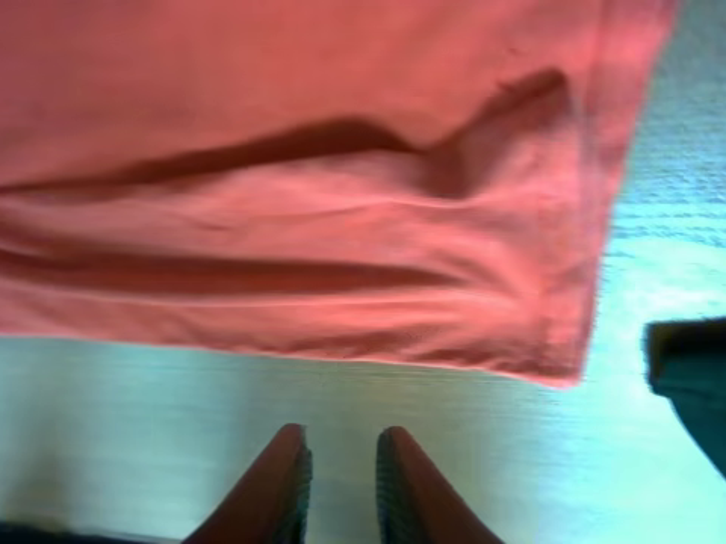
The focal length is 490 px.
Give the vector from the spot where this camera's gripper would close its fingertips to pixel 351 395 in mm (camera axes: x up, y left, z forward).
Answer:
(-37, 2, 190)

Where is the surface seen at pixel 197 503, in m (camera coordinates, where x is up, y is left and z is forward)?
(-0.190, 0.136, 0.394)

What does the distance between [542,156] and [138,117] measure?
0.162 metres

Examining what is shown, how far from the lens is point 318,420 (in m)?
0.303

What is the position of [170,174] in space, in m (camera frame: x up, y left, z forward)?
(0.043, 0.086, 0.214)

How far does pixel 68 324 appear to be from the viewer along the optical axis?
28.2 cm

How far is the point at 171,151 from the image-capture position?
208mm

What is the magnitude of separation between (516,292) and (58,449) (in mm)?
376

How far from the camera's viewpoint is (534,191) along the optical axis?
0.191m

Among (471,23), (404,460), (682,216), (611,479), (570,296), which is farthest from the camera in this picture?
(611,479)

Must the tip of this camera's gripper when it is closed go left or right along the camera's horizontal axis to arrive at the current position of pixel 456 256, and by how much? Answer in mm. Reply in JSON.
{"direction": "right", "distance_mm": 44}

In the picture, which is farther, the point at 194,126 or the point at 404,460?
the point at 194,126

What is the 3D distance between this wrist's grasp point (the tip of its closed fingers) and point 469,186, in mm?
126

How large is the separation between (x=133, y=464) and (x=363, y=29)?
1.177 feet

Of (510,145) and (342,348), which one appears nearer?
(510,145)

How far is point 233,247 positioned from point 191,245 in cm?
2.2

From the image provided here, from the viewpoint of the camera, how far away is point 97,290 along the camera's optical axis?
0.255m

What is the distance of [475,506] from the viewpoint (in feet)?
1.088

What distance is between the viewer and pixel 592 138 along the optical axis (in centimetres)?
17.9

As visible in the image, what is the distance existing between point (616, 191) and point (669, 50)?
0.050m

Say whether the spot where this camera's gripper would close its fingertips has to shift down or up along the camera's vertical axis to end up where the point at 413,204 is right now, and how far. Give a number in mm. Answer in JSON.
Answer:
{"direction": "up", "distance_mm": 62}

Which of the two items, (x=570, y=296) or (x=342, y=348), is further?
(x=342, y=348)

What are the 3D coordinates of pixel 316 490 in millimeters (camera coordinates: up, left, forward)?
(-157, 33, 351)

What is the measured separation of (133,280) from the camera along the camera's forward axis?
0.818 feet

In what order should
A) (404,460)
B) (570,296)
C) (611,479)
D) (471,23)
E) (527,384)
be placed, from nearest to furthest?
(404,460) → (471,23) → (570,296) → (527,384) → (611,479)

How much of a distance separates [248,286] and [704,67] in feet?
0.654

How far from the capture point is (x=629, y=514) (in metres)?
0.310
